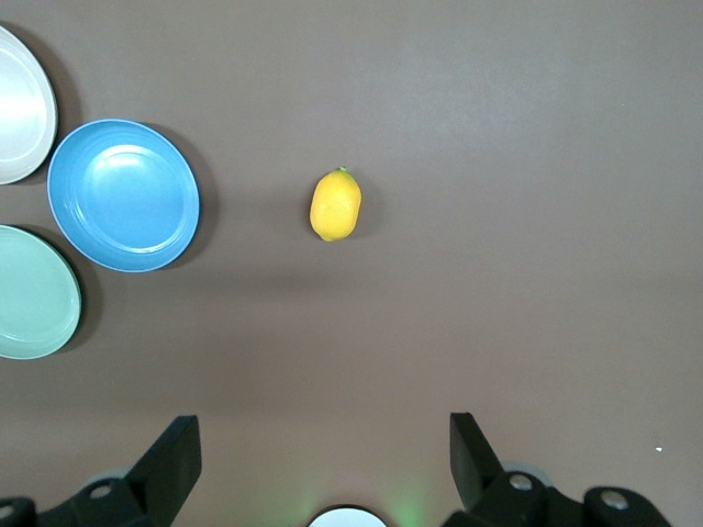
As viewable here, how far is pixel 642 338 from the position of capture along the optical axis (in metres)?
0.605

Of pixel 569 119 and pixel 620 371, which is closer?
pixel 569 119

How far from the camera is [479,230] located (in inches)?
22.52

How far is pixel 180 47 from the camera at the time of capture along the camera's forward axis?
0.526 meters

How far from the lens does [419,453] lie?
670mm

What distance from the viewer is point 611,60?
20.10 inches

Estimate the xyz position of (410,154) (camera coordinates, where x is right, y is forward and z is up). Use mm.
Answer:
(72, 549, 144)

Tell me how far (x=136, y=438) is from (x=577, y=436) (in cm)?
69.8

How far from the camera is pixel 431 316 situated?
60.8 cm

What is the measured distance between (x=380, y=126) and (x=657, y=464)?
2.196ft

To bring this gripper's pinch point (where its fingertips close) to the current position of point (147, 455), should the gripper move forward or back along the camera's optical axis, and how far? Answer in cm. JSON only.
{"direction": "back", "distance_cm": 4.3}

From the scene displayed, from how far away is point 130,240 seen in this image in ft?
1.914

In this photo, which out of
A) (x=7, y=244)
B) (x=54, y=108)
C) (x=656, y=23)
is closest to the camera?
(x=656, y=23)

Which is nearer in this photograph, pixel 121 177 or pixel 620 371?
pixel 121 177

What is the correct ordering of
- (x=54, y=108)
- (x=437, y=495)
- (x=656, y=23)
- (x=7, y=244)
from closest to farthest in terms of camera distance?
(x=656, y=23), (x=54, y=108), (x=7, y=244), (x=437, y=495)

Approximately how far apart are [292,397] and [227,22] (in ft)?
1.715

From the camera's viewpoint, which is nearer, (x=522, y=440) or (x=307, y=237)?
(x=307, y=237)

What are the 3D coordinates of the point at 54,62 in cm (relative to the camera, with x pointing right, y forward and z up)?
(-38.2, 53.6, 25.9)

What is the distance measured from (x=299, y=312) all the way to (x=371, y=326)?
107 mm

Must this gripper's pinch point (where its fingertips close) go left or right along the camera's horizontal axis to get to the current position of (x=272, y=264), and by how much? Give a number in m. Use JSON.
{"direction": "left", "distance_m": 0.103}

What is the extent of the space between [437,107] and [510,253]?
0.217m

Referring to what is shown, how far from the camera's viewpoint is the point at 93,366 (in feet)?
2.131

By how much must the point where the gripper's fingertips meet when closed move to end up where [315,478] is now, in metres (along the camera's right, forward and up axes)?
(-0.052, 0.525, -0.287)

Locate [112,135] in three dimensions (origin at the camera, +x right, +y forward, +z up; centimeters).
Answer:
(-31.6, 55.0, 16.9)

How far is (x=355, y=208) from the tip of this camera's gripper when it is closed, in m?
0.376

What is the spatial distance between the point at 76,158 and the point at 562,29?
63.4 centimetres

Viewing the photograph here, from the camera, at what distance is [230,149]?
557 mm
